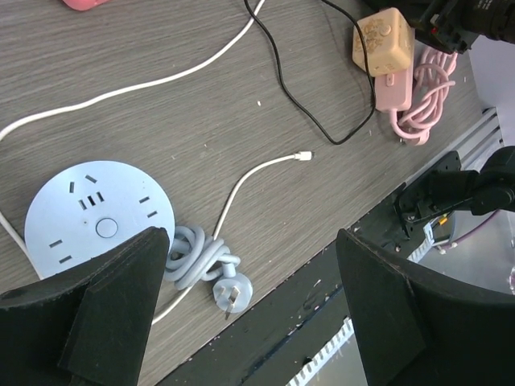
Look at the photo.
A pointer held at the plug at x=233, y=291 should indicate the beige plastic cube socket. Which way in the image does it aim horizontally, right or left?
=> right
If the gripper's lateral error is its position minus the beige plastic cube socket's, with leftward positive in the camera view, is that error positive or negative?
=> positive
